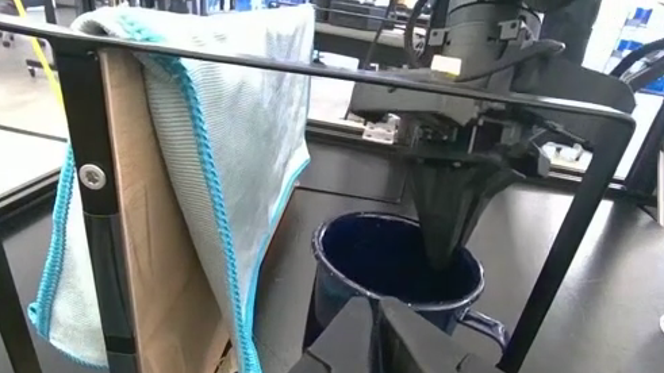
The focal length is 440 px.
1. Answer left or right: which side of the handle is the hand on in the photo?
Left
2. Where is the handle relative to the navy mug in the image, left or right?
Right
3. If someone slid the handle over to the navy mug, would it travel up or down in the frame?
Up
